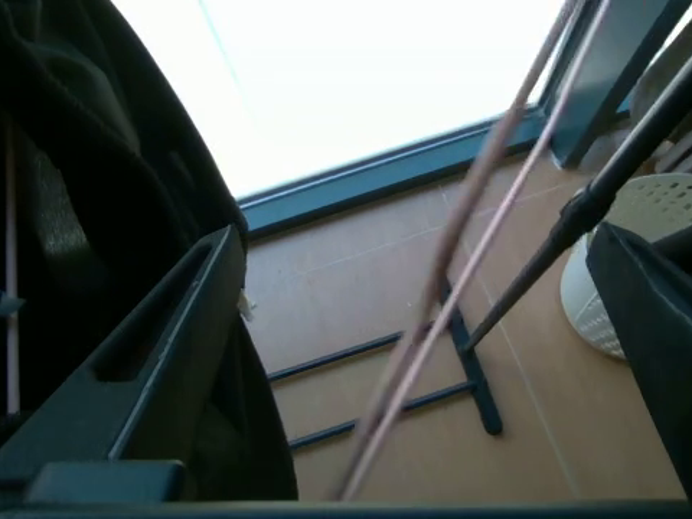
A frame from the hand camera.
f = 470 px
### how far between the surface at <578, 397> and the surface at <636, 462>
about 7.0 inches

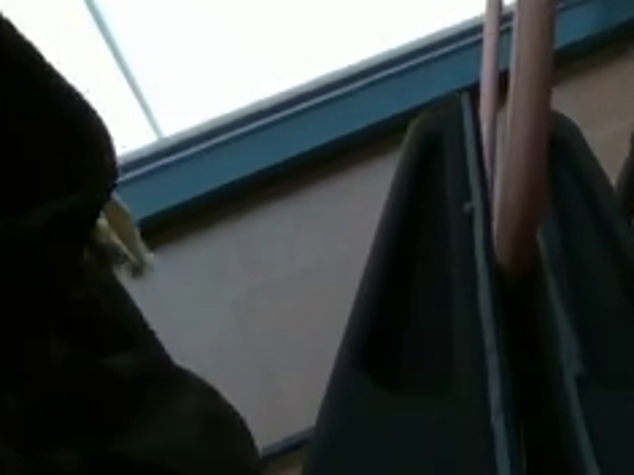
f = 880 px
### how far between the surface at <322, 157> and the surface at <230, 225>
about 6.8 inches

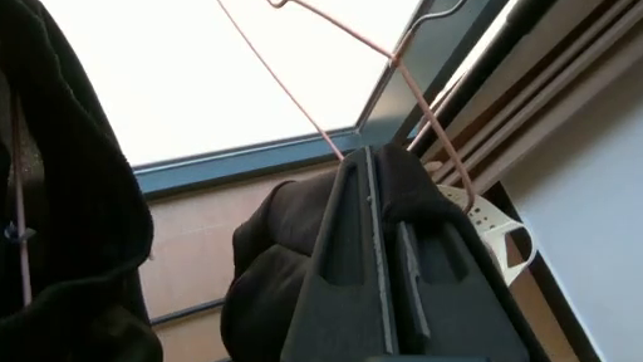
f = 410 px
### how far between the surface at <285, 167> and the surface at <157, 304>
about 23.4 inches

